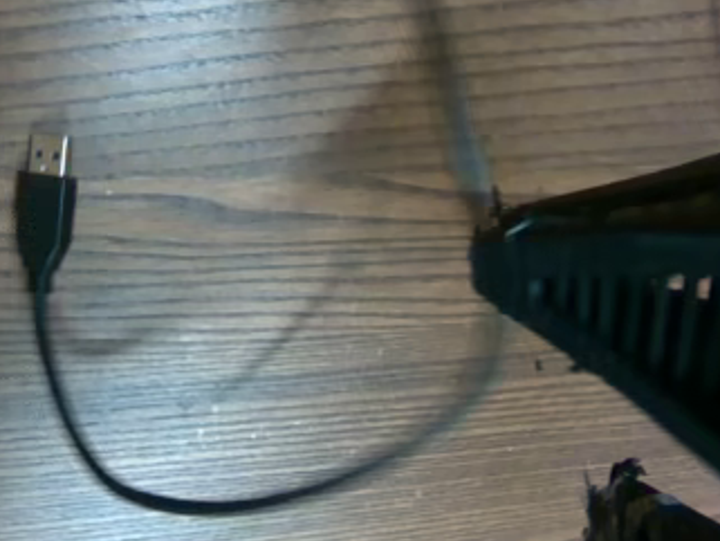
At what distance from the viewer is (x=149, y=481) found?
0.258 m

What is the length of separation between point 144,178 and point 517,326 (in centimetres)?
15.6

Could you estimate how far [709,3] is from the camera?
28.0 cm

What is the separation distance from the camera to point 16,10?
194 mm

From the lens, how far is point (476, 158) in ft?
0.869

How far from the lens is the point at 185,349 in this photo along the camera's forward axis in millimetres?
247

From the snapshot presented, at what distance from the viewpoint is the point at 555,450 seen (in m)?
0.325

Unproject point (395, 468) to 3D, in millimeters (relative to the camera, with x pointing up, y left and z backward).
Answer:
(-79, -13, -297)

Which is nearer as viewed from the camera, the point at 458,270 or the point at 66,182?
the point at 66,182

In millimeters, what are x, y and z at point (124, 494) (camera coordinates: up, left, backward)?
(-81, 85, -257)

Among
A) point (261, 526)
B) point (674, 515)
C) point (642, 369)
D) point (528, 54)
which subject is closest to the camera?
point (674, 515)

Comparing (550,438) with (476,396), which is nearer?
(476,396)

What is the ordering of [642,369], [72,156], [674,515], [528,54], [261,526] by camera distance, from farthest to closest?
[261,526]
[528,54]
[72,156]
[642,369]
[674,515]

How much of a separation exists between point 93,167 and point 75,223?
0.019 m

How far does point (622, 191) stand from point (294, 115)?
11.6 centimetres

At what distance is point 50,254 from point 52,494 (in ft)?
0.294

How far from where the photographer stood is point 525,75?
26.1 centimetres

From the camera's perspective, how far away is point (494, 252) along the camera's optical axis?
163 millimetres

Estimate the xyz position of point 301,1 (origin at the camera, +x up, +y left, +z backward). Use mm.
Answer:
(84, 18, -224)

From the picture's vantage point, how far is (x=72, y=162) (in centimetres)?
21.3

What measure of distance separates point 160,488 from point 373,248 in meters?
0.117

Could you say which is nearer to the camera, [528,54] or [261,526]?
[528,54]

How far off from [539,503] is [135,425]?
0.182 m
